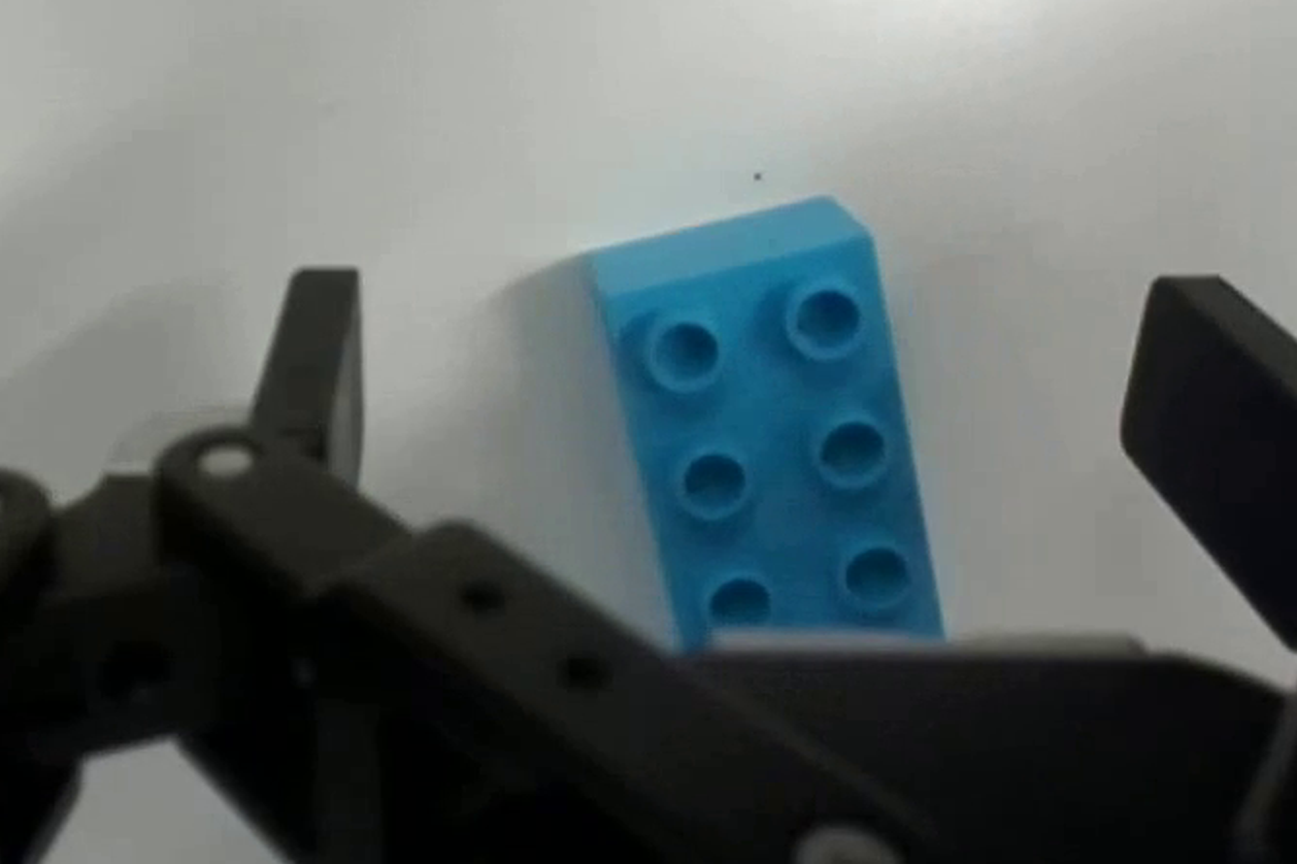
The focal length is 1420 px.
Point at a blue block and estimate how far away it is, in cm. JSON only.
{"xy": [777, 432], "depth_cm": 17.6}
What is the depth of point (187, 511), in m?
0.109
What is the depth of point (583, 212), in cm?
18.8
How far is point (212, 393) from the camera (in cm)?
19.3
